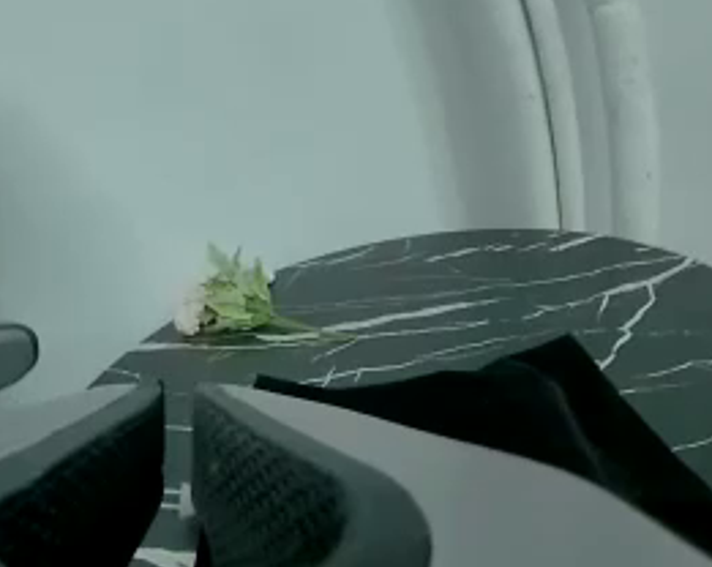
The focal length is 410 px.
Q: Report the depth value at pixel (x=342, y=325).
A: Roughly 547 millimeters
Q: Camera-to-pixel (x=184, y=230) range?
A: Roughly 609 millimeters
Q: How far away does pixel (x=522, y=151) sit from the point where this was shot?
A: Roughly 786 millimeters
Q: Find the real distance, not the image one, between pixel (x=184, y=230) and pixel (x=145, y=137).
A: Roughly 162 millimeters
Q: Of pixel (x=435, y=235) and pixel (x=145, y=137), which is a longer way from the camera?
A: Pixel (x=435, y=235)
